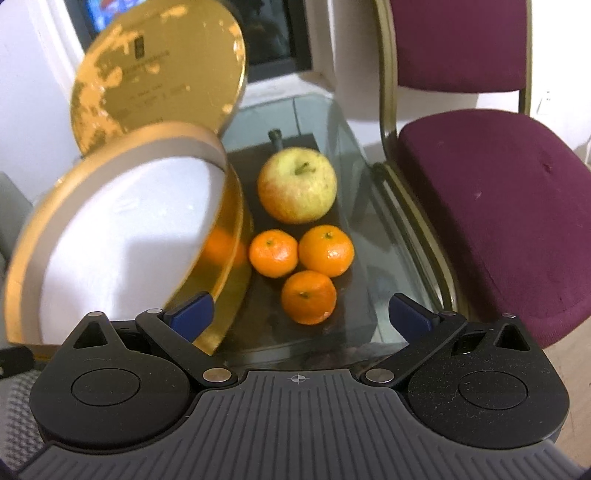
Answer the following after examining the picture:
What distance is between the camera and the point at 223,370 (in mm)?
59

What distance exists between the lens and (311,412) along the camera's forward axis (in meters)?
0.046

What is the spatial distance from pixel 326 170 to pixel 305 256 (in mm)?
83

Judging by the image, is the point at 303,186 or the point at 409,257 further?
the point at 409,257

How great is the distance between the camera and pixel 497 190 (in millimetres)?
283

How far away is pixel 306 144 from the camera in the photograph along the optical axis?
1.426 ft

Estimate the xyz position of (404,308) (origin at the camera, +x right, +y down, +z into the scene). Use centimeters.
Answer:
(4.4, 3.3, 11.0)

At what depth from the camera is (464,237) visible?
26.1 centimetres

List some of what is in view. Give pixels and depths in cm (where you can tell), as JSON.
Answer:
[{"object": "apple", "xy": [297, 185], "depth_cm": 24.6}, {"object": "maroon chair", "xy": [499, 192], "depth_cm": 28.1}, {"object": "glass table", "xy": [373, 229]}]

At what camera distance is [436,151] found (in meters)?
0.339

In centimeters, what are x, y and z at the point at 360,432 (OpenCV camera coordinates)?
(1.1, 3.7, 4.0)

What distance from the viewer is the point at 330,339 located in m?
0.241

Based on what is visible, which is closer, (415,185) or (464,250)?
(464,250)

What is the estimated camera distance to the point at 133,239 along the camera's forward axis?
0.295m

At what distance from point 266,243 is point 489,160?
12.79 inches

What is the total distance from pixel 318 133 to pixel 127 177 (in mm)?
329

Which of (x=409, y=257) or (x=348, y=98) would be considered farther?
(x=348, y=98)

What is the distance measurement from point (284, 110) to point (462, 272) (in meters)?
0.418
